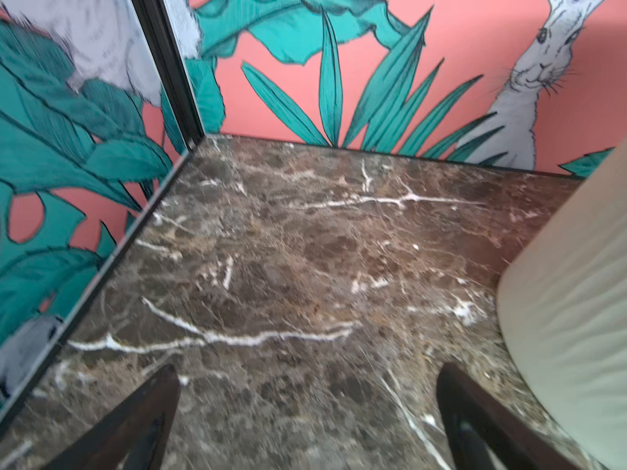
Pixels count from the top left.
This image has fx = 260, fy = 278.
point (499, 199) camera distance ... 39.5 centimeters
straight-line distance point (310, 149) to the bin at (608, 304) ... 37.9 centimeters
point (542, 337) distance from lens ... 23.0 centimeters
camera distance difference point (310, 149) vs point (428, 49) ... 8.6 centimeters
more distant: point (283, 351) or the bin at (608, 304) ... point (283, 351)
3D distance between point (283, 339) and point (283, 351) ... 1.1 centimeters
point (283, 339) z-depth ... 27.0 centimeters
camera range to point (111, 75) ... 32.7 centimeters
